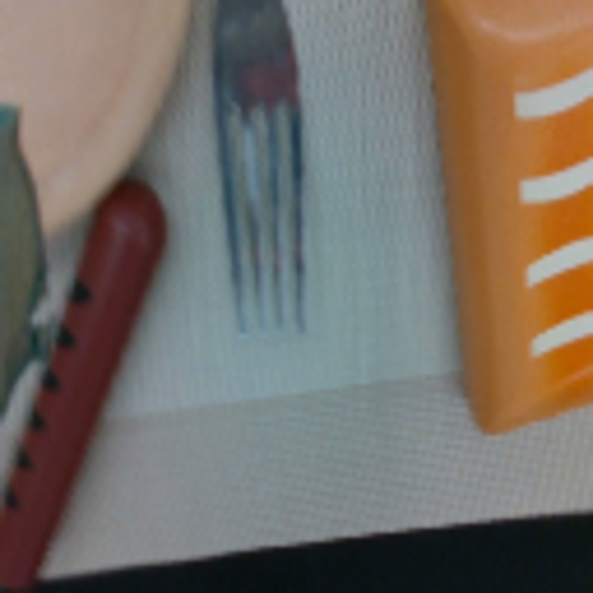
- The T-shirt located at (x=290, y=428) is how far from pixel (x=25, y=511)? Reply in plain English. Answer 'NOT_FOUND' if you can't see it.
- NOT_FOUND
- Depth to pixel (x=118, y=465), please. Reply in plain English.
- Pixel (x=118, y=465) sits about 206 millimetres away.
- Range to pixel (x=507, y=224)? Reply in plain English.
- The camera is 166 millimetres from pixel (x=507, y=224).
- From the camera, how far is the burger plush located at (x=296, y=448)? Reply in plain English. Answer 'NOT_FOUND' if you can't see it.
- NOT_FOUND
